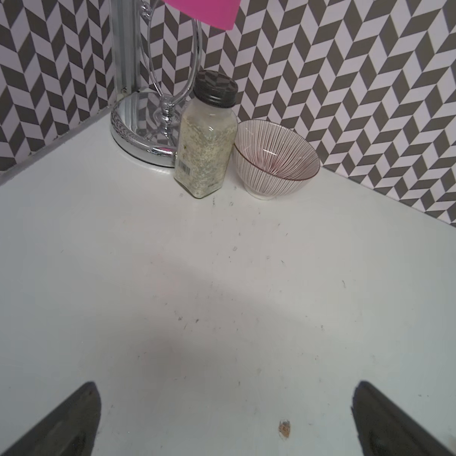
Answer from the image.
[request] to avoid bumping into the striped bowl at (275, 157), should the gripper go left or right?
[reply] left
[request] would the gripper's fingertips end up beyond the striped bowl at (275, 157) after going 20 cm forward? Yes or no?
[reply] no
[request] Can you tell me whether the gripper should move up or down in the image to get closer to the striped bowl at (275, 157)?
[reply] up
[request] Is the direct distance between the spice jar and the gripper's fingertips at most 50 cm? Yes or no?
[reply] yes
